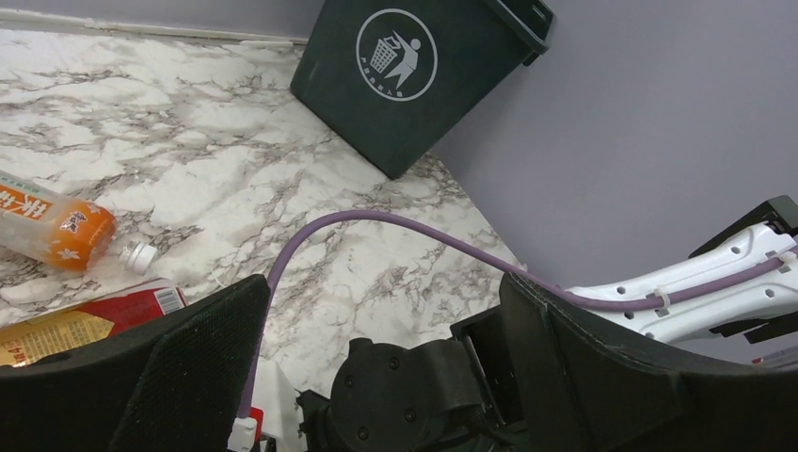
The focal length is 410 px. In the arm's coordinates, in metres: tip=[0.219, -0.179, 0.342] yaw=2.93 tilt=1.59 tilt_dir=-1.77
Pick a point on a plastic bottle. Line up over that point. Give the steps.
Plastic bottle: at (56, 226)
Going straight down, the gripper lands: below the image
Offset right in the image ≈ -0.164 m
Offset up in the image ≈ 0.148 m
Image right, in the arm's axes = (cos(yaw), sin(yaw)) = (cos(2.93), sin(2.93)) = (-0.978, 0.210)
Image up, in the arm's axes = (-sin(yaw), cos(yaw)) = (-0.210, -0.978)
Move = offset right × image right + offset up × image up = -0.164 × (-0.978, 0.210) + 0.148 × (-0.210, -0.978) = (0.129, -0.179) m
Goal = tip + move = (0.219, -0.179) + (0.129, -0.179) = (0.348, -0.358) m
Length of the move = √(0.129² + (-0.179)²) = 0.221 m
Lined up before the move (within 0.02 m)? 0.221 ≥ 0.02, so no
